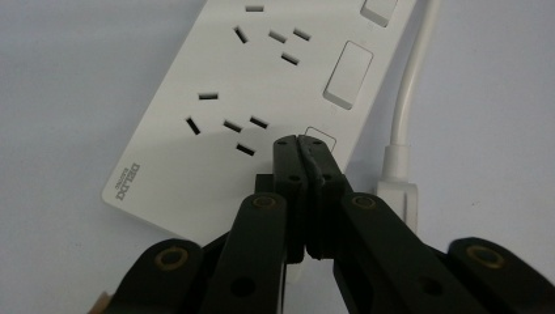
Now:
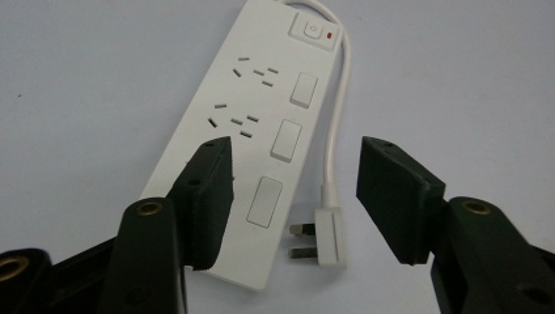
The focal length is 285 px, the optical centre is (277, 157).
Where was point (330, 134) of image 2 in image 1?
[410, 71]
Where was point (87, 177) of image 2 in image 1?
[59, 99]
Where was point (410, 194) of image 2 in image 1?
on the gripper
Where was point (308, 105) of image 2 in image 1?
[386, 22]
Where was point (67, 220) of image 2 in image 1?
[35, 158]
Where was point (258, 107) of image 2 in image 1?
[312, 18]
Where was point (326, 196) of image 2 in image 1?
[394, 164]
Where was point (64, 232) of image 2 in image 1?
[33, 173]
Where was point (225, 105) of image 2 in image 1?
[263, 8]
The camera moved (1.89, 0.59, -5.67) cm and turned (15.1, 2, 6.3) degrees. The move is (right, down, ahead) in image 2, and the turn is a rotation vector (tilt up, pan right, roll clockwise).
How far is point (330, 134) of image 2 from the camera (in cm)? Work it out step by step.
In image 1: (410, 71)
Lens distortion: small
Without the rotation = (410, 71) rotated by (-15.1, -2, -6.3) degrees = (387, 137)
Parallax in x = 387 - 330 = 57 px
Pixels from centre = 387 - 277 = 110 px
Depth = (focal length * move right - pixels from centre * move ahead) / parallax = (285 * 1.89 - 110 * (-5.67)) / 57 = (538.65 - (-623.7)) / 57 = 1162.35 / 57 = 20.4 cm
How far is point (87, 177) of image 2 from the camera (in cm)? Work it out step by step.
In image 1: (59, 99)
Lens distortion: small
Without the rotation = (59, 99) rotated by (-15.1, -2, -6.3) degrees = (44, 199)
Parallax in x = 44 - 87 = -43 px
Pixels from centre = 44 - 277 = -233 px
Depth = (focal length * move right - pixels from centre * move ahead) / parallax = (285 * 1.89 - (-233) * (-5.67)) / (-43) = (538.65 - 1321.11) / (-43) = -782.46 / (-43) = 18.2 cm
